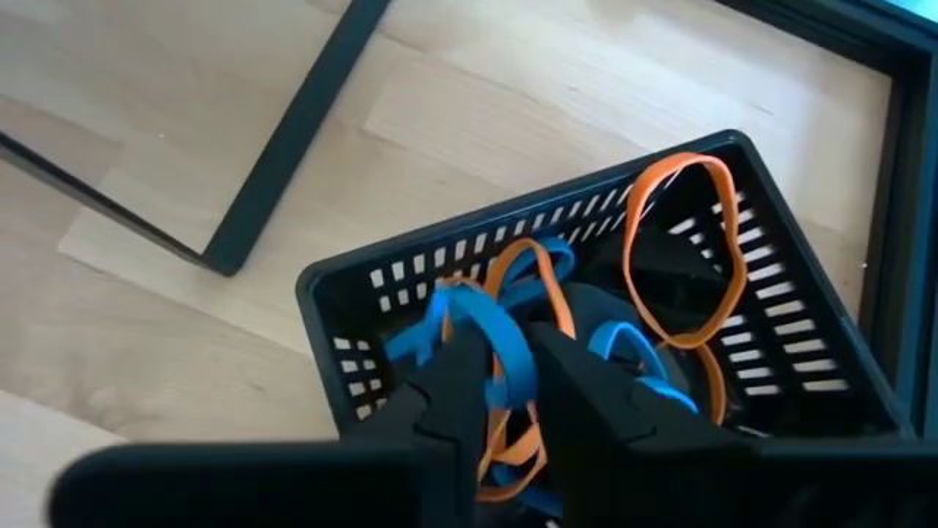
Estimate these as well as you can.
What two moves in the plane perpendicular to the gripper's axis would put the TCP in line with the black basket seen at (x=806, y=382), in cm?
right: 10.7; down: 4.1

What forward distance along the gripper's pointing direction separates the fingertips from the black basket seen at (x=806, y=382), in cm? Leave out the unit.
4.3

